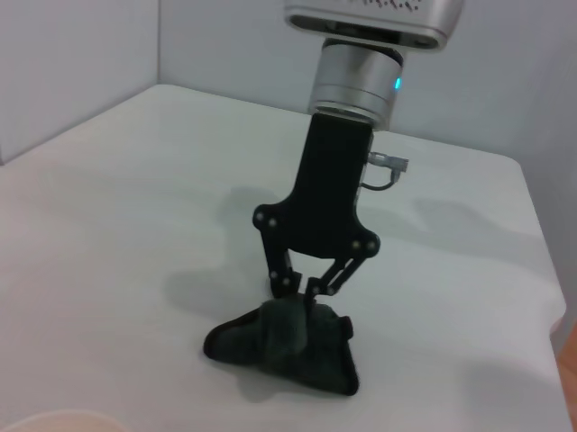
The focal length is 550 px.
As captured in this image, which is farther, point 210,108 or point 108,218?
point 210,108

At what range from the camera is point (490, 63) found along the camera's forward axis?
796 mm

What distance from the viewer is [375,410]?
1.235 feet

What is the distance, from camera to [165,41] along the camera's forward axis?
892 mm

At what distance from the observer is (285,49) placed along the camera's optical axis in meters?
0.86

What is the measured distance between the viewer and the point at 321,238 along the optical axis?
355mm

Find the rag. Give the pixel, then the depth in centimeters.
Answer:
(284, 346), 34.6 centimeters

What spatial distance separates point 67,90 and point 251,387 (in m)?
0.48

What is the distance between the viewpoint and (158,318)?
1.396 feet

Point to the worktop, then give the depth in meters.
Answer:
(108,233), 0.516 meters

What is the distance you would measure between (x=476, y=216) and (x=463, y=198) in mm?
48

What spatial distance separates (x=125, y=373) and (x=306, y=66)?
24.16 inches

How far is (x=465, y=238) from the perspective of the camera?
0.61 m

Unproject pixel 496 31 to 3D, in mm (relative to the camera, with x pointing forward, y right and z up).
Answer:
(774, 298, 262)

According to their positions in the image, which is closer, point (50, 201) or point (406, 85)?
point (50, 201)

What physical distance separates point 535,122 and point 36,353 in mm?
737

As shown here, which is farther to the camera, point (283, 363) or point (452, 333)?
point (452, 333)

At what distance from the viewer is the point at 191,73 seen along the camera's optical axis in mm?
909

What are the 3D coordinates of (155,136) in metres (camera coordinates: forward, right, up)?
(0.731, -0.169, 0.109)
